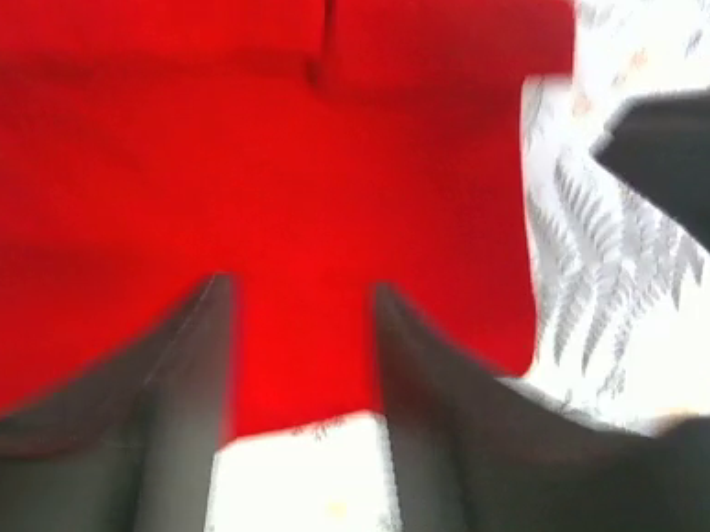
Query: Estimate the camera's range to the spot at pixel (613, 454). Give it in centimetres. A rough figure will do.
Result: The camera is 4 cm from the spot at pixel (613, 454).
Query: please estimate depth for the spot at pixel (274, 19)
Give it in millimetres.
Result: 233 mm from the camera.
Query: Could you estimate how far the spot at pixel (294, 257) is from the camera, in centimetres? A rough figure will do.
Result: Around 25 cm.
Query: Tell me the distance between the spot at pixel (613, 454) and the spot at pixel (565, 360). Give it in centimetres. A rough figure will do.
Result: My estimate is 31 cm.
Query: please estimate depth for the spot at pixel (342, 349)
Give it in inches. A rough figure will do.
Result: Around 10 in.
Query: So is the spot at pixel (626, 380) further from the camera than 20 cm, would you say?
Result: Yes.
